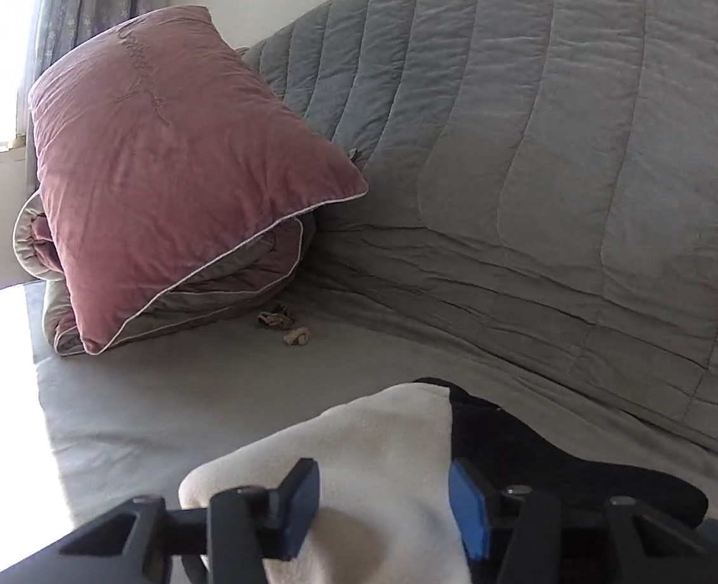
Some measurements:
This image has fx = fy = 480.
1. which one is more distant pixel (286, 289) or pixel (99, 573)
It would be pixel (286, 289).
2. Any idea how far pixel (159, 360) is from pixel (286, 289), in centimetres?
About 29.9 centimeters.
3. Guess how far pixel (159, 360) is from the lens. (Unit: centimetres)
The camera is 59.3 centimeters from pixel (159, 360).
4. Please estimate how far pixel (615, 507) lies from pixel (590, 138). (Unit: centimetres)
My estimate is 50.8 centimeters.
